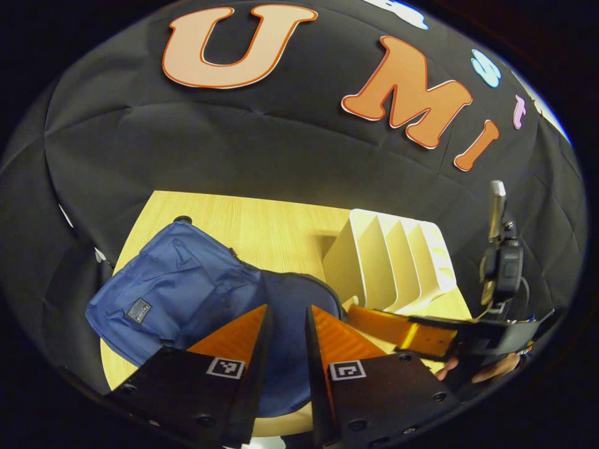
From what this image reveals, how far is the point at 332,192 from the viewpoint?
2.125ft

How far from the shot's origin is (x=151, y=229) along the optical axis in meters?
0.440

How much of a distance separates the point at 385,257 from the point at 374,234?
73mm

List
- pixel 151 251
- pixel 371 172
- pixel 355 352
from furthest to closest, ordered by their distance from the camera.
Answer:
pixel 371 172 → pixel 151 251 → pixel 355 352

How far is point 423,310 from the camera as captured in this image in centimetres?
47.1

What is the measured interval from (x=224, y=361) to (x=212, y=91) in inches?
19.34

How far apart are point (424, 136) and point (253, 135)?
47.7cm

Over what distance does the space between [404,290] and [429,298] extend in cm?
12.9

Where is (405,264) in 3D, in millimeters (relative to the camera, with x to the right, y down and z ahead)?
(255, 107, 420)

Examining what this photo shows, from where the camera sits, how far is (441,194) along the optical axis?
0.626 metres

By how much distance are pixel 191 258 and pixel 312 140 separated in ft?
1.357

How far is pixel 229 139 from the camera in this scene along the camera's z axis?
0.432 m

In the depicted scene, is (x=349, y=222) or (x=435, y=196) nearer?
(x=349, y=222)

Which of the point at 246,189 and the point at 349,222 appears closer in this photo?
the point at 349,222

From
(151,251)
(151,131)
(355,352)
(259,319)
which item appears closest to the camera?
(355,352)

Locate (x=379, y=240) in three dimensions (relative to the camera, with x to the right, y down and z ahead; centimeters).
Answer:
(18.3, 4.0, 42.9)

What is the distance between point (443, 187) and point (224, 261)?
2.540 feet

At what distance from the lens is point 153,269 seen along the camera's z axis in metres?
0.279

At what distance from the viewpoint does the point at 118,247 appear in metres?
0.506

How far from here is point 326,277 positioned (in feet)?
1.629

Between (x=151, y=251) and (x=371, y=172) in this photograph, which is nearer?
(x=151, y=251)

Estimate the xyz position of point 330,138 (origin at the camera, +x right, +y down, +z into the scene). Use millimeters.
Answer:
(81, -247, 461)

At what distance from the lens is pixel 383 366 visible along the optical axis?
0.190 ft
